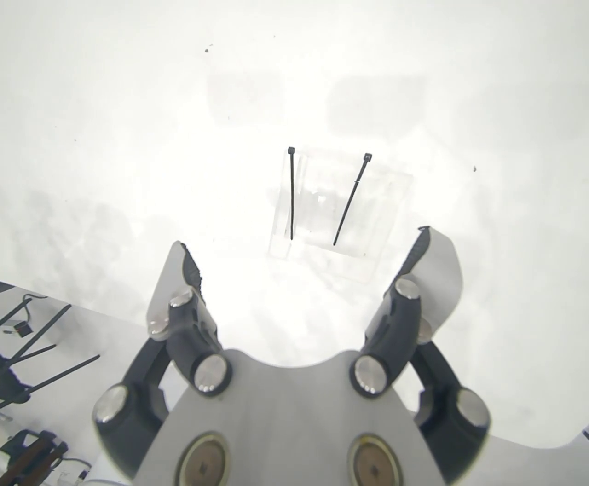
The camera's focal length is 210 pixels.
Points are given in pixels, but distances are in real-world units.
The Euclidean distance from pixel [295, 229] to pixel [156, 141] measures 167 mm.
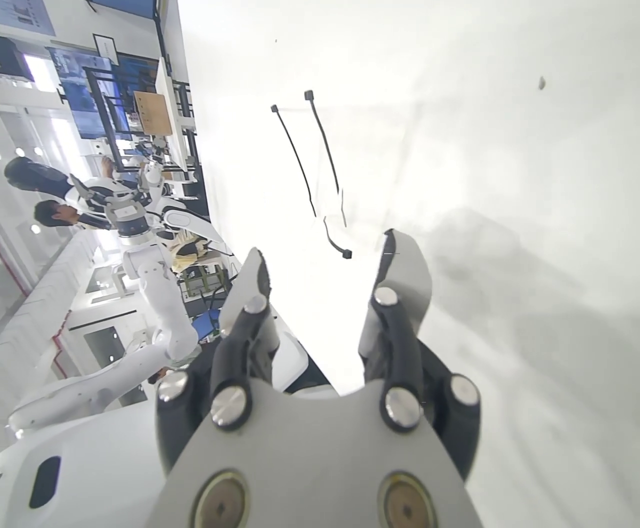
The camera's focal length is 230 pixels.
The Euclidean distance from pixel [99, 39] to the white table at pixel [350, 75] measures 5167 mm.
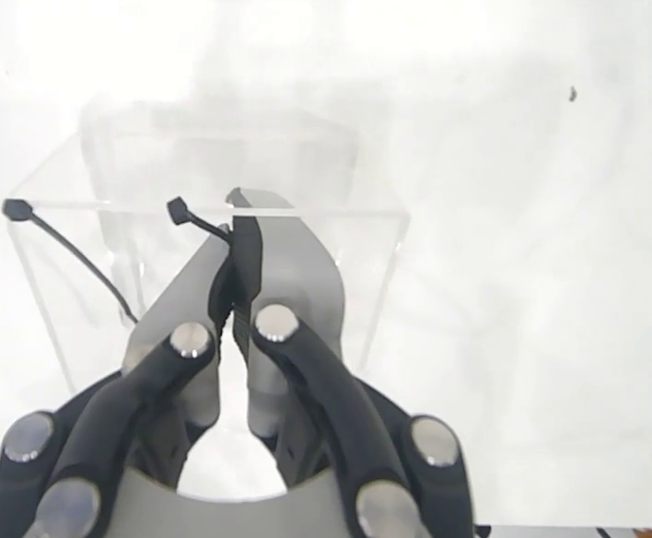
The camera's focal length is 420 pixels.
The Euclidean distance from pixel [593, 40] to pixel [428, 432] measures 106 mm.
